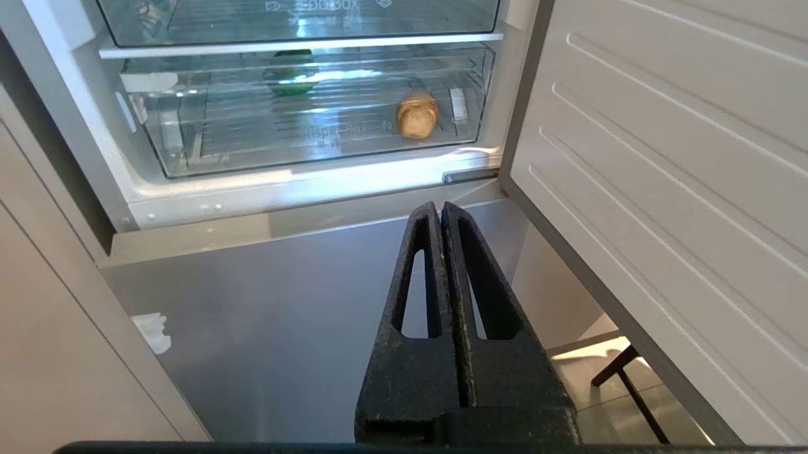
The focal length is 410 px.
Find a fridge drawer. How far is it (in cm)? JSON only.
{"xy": [149, 23], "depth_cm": 43.4}
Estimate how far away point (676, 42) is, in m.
0.325
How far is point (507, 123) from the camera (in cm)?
61.0
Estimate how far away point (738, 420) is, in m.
0.332
